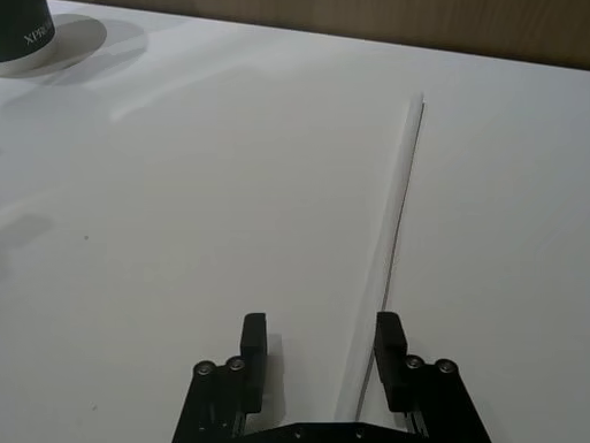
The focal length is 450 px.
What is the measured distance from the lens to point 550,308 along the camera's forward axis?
0.198 meters

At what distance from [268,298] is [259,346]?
1.65 inches

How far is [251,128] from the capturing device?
27.6 centimetres

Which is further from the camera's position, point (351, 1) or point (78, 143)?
point (351, 1)

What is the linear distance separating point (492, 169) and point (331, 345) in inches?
5.66

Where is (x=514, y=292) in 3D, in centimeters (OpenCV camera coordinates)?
(10.0, 3.2, 20.3)

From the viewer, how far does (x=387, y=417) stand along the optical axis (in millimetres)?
170

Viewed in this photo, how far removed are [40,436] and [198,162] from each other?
152mm

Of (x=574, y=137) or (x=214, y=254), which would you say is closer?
(x=214, y=254)

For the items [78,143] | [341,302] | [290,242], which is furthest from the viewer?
[78,143]

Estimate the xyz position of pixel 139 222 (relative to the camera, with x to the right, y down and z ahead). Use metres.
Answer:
(-0.079, 0.001, 0.229)

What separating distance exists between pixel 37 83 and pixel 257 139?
16.5 centimetres

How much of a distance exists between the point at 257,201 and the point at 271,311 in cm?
6.6

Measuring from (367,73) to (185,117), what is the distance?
0.128 metres

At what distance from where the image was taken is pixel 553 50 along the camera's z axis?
1.011ft

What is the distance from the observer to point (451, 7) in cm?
30.8

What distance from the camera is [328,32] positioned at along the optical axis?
1.137ft

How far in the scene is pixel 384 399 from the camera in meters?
0.174

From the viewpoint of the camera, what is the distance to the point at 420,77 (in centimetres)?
31.1

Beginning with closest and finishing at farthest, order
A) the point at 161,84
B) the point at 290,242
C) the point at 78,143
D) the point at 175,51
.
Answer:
the point at 290,242 < the point at 78,143 < the point at 161,84 < the point at 175,51

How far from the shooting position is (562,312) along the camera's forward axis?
0.197m

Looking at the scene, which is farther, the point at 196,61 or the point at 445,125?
the point at 196,61

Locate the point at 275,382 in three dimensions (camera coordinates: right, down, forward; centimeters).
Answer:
(-0.8, 6.4, 17.7)
